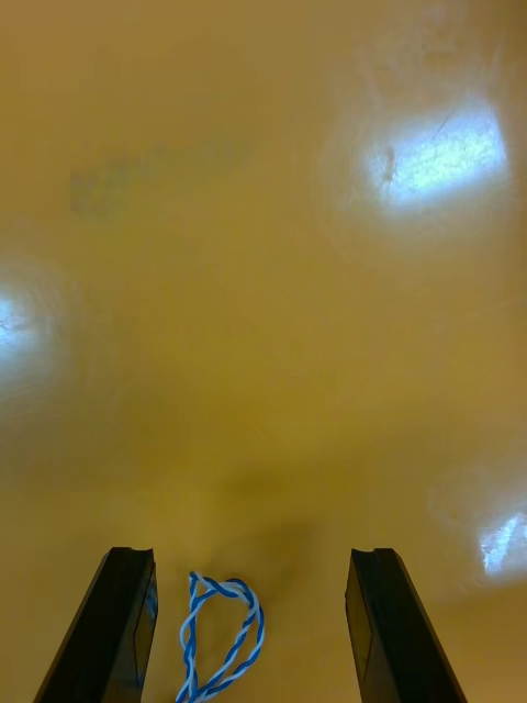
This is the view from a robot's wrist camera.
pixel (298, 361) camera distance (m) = 0.123
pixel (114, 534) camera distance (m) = 0.130
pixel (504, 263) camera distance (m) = 0.120
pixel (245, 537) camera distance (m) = 0.131
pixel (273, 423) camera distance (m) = 0.126
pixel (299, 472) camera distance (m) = 0.128
